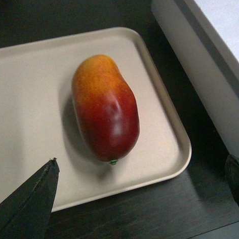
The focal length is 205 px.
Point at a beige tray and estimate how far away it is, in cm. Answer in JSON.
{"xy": [6, 112], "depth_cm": 23.8}
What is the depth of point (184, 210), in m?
0.193
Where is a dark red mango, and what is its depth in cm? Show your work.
Location: (106, 110)
Edge pixels: (76, 114), (135, 101)
Size in pixels = √((135 - 76)² + (114 - 101)²) = 60 px
True size ≈ 5.7 cm
Depth = focal length × true size / size in pixels = 205 × 5.7 / 60 = 19.5 cm
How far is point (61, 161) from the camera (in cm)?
21.2
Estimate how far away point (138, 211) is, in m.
0.193
